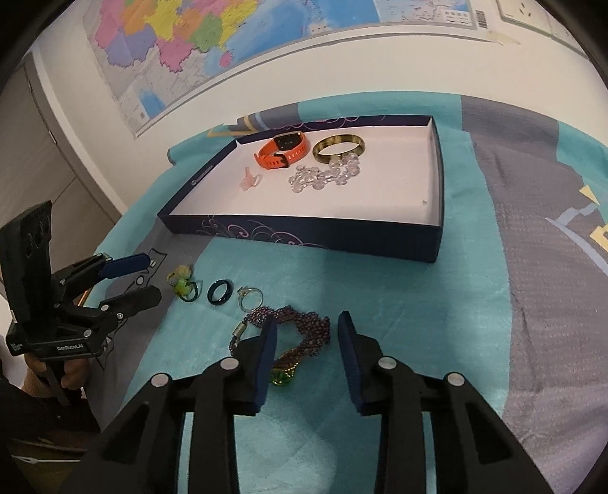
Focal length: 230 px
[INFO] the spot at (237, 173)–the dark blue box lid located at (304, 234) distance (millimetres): 199
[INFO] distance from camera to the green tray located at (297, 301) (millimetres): no green tray visible
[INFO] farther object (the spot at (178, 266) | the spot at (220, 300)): spot at (178, 266)
